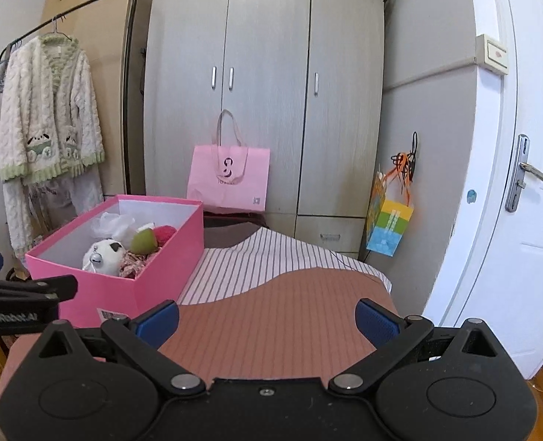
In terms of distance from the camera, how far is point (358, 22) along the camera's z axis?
950 millimetres

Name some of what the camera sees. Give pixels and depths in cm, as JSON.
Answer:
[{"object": "brown-and-striped bedcover", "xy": [281, 311], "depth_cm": 40.4}, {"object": "grey wardrobe", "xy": [262, 71], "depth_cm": 102.7}]

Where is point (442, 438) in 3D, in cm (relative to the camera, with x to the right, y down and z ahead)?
(3.3, 4.0, 3.1)

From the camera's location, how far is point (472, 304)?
66.3 centimetres

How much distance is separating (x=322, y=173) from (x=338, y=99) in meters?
0.339

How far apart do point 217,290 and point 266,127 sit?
84.4 centimetres

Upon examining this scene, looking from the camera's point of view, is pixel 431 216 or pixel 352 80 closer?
pixel 431 216

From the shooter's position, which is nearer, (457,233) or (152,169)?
(457,233)

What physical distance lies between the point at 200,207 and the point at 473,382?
0.500m

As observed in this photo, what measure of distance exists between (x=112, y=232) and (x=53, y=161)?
2.560 ft

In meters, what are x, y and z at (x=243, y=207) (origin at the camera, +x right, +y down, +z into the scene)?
(-0.105, -0.048, 1.052)

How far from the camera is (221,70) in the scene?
39.90 inches

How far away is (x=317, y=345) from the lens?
341 mm

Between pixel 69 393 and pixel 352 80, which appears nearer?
pixel 69 393

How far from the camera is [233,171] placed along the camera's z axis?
1.063 meters

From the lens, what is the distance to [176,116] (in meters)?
1.068

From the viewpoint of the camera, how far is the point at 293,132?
1.127m

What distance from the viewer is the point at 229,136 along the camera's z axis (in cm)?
111.7
